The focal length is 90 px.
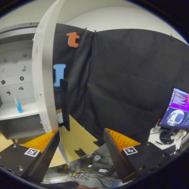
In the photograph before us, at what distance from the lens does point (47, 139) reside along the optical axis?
92 mm

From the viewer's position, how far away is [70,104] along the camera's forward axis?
123.1cm

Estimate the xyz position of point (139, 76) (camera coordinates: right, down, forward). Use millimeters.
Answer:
(454, -207, 767)

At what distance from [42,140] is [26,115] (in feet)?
1.46

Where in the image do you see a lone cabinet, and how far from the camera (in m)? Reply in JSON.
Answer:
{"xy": [14, 86], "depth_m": 0.476}

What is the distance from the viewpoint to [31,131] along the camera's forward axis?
0.43 meters

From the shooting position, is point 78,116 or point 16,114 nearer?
point 16,114

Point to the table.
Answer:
(77,136)

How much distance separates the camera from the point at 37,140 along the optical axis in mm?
83

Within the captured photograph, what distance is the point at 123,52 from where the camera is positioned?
2.703 feet

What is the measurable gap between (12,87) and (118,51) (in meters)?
1.16

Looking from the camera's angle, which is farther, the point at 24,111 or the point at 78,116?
the point at 78,116

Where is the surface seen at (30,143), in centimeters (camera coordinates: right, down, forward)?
(-8.2, 7.5, 7.2)

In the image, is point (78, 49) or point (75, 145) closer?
point (75, 145)

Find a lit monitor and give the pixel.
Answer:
[181, 109]

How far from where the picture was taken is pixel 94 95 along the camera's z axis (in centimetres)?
119.4

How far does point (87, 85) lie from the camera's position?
51.12 inches

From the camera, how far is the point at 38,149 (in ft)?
0.19

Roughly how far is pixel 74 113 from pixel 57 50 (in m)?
1.08

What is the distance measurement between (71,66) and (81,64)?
13.2 cm
